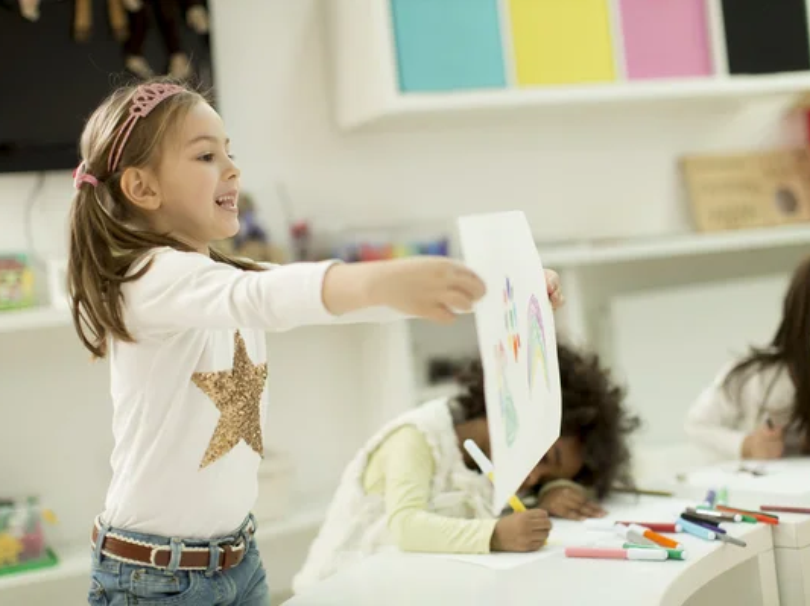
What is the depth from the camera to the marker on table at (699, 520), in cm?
156.2
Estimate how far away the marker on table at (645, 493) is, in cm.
181.6
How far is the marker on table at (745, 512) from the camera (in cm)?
157.6
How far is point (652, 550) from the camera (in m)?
1.40
